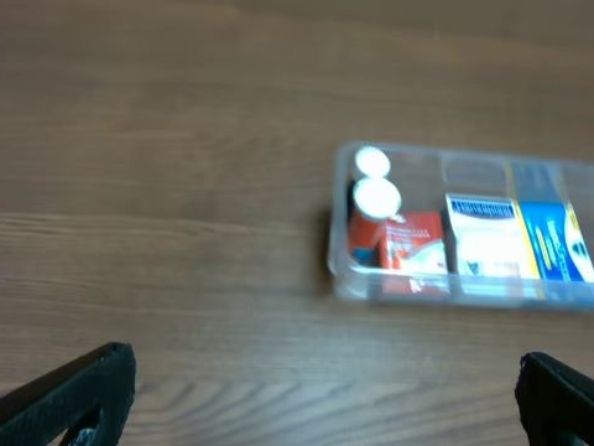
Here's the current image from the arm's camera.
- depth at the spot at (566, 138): 54.1 centimeters
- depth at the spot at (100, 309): 38.3 centimeters
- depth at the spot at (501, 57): 61.0 centimeters
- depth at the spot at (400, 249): 39.1 centimeters
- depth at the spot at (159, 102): 50.6 centimeters
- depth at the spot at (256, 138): 49.2 centimeters
